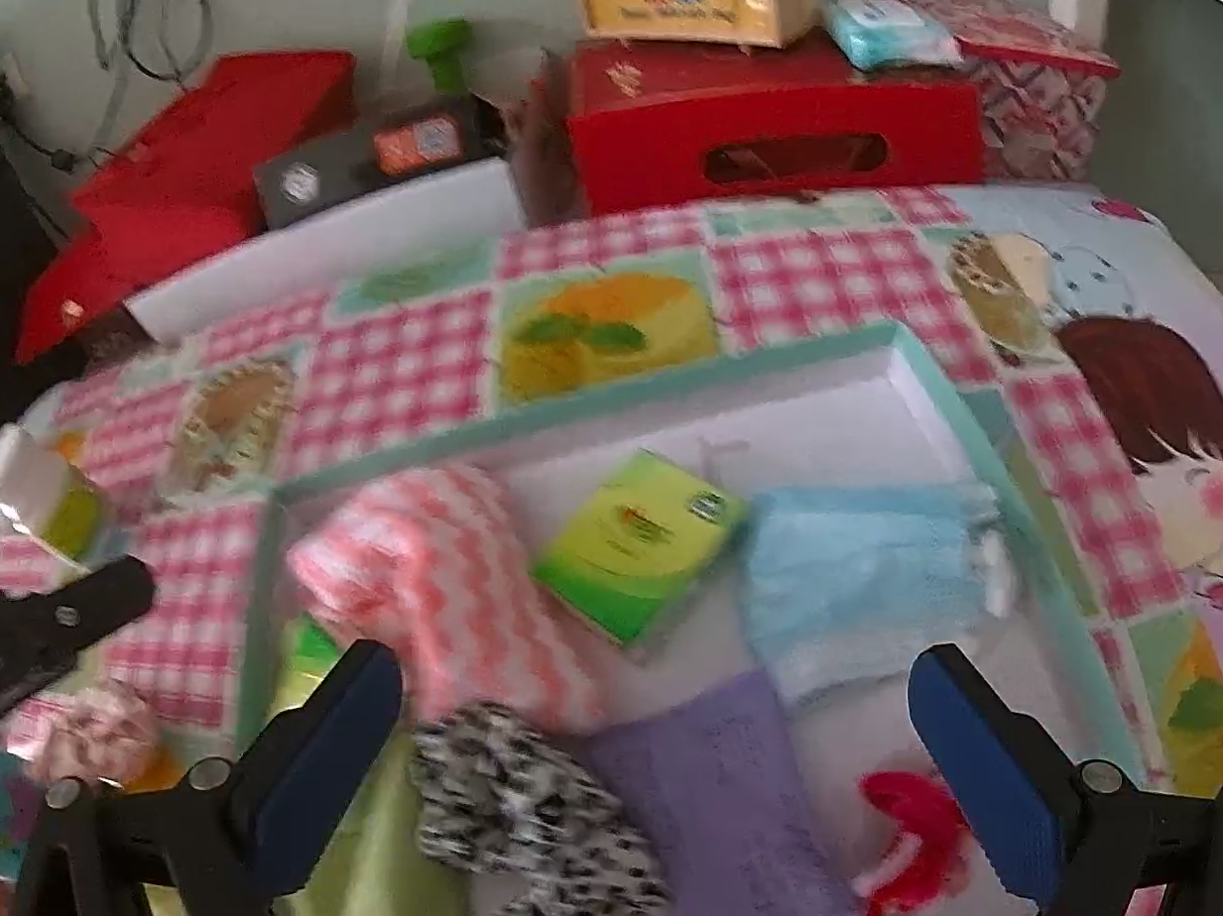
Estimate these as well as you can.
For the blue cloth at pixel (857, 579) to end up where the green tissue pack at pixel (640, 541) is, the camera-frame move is 2.6 inches to the left, 0.4 inches up and 0.9 inches forward.
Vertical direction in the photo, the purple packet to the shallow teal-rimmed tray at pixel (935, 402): up.
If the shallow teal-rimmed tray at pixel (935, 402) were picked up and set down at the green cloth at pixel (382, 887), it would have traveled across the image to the left.
